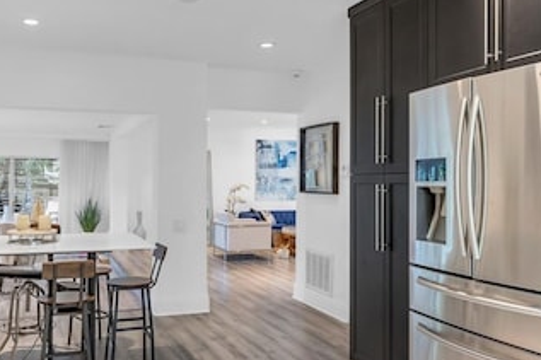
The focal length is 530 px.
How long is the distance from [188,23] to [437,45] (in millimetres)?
2054

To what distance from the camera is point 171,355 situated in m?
4.22

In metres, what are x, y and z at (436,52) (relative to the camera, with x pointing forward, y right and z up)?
(3.17, 0.95, 0.75)

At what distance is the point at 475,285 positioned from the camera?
8.73 ft

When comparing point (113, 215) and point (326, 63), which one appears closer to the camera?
point (326, 63)

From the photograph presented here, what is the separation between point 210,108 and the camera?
20.2 feet

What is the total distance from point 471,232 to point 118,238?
256 centimetres

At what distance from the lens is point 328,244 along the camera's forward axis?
583 cm

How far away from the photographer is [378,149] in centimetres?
362

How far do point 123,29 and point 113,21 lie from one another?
238 mm

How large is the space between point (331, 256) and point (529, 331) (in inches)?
133

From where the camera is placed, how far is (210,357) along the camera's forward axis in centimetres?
421

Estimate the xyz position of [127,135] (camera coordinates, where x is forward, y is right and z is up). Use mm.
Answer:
(8792, -2459, 757)

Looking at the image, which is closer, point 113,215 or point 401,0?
point 401,0

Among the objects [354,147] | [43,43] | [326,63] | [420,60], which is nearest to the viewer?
[420,60]

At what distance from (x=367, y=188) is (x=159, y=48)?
257cm

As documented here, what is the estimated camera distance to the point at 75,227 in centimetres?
1159

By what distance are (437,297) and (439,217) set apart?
0.45 m

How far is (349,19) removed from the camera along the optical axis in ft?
13.7

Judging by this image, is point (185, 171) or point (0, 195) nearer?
point (185, 171)

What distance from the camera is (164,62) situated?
5534 millimetres

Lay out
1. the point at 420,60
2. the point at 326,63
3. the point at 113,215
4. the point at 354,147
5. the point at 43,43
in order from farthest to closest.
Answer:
1. the point at 113,215
2. the point at 326,63
3. the point at 43,43
4. the point at 354,147
5. the point at 420,60

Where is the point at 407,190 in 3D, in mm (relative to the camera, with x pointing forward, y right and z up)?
(3405, 843, -63)
